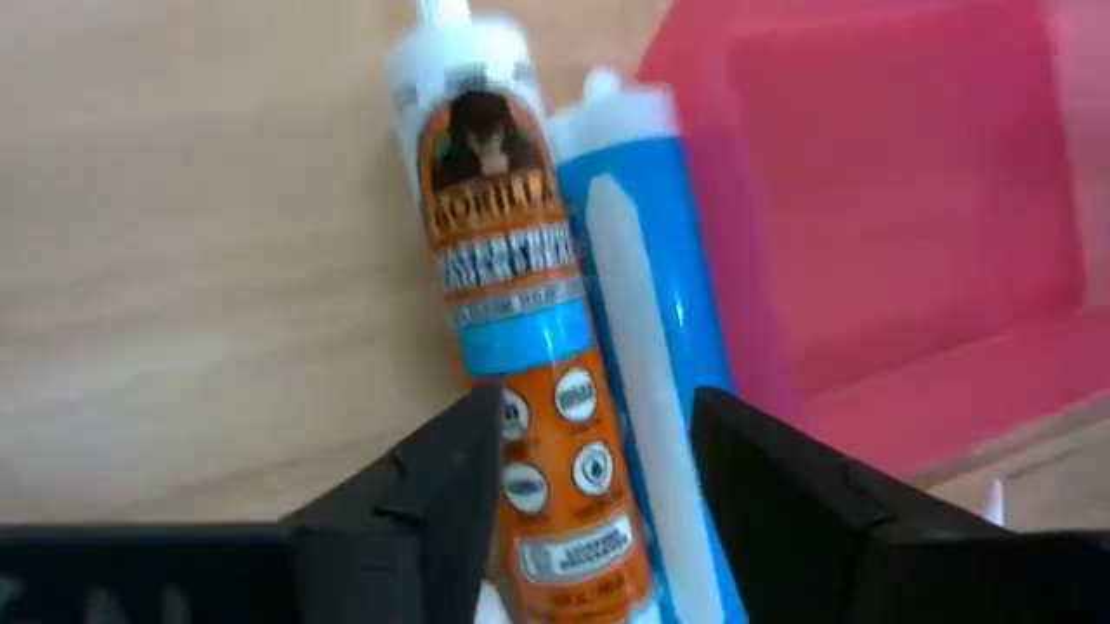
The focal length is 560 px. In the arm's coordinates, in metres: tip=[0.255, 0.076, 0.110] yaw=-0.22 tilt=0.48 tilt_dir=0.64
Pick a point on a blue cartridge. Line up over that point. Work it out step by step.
Blue cartridge: at (642, 347)
Where the gripper would land: (523, 382)
Error right in the picture ≈ 0.044 m
Error up in the picture ≈ 0.010 m
Picture right, in the arm's axes = (cos(yaw), sin(yaw)) = (cos(-0.22), sin(-0.22)) = (0.976, -0.218)
Picture up, in the arm's axes = (-sin(yaw), cos(yaw)) = (0.218, 0.976)
Move = error right × picture right + error up × picture up = 0.044 × (0.976, -0.218) + 0.010 × (0.218, 0.976) = (0.045, 0.000) m
New position = tip + move = (0.255, 0.076) + (0.045, 0.000) = (0.300, 0.076) m
Length of the move = √(0.045² + 0.000²) = 0.045 m
Already lined up (within 0.02 m)? 0.045 ≥ 0.02, so no
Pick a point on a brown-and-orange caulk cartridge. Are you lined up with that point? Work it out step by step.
Brown-and-orange caulk cartridge: at (503, 330)
Where the gripper would land: (523, 382)
Error right in the picture ≈ -0.006 m
Error up in the picture ≈ 0.016 m
Picture right, in the arm's axes = (cos(yaw), sin(yaw)) = (cos(-0.22), sin(-0.22)) = (0.976, -0.218)
Picture up, in the arm's axes = (-sin(yaw), cos(yaw)) = (0.218, 0.976)
Move = error right × picture right + error up × picture up = -0.006 × (0.976, -0.218) + 0.016 × (0.218, 0.976) = (-0.002, 0.017) m
New position = tip + move = (0.255, 0.076) + (-0.002, 0.017) = (0.253, 0.093) m
Length of the move = √((-0.002)² + 0.017²) = 0.017 m
Lined up (within 0.02 m)? 0.017 < 0.02, so yes
